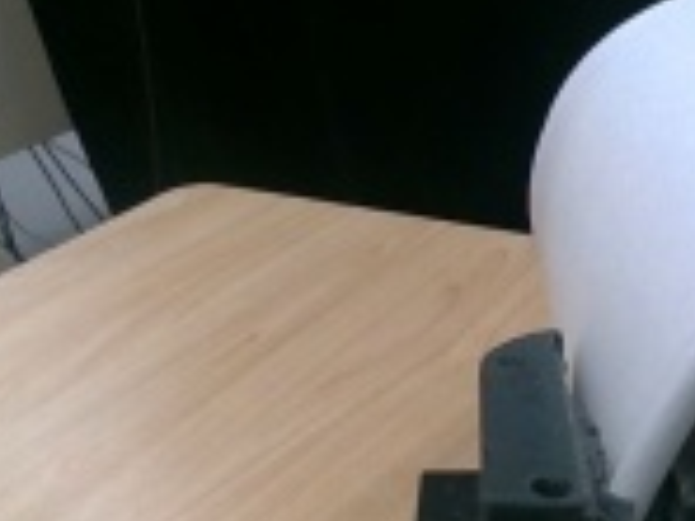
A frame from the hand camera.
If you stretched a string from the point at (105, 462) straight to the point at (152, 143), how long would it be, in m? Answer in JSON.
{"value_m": 1.20}
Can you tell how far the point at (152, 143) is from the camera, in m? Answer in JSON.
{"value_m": 1.56}
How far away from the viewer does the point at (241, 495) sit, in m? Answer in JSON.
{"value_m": 0.36}
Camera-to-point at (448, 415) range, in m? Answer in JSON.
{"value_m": 0.39}
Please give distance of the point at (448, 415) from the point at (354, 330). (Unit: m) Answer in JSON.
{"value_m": 0.08}
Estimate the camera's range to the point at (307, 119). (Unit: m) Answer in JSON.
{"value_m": 1.57}
